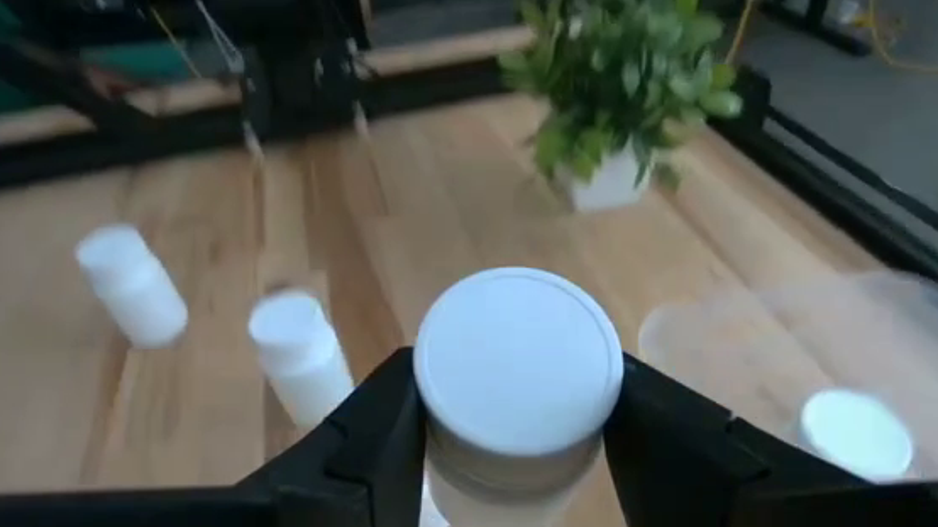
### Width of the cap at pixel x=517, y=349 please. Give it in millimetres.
32 mm

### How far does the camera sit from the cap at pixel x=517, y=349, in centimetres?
8.4 cm

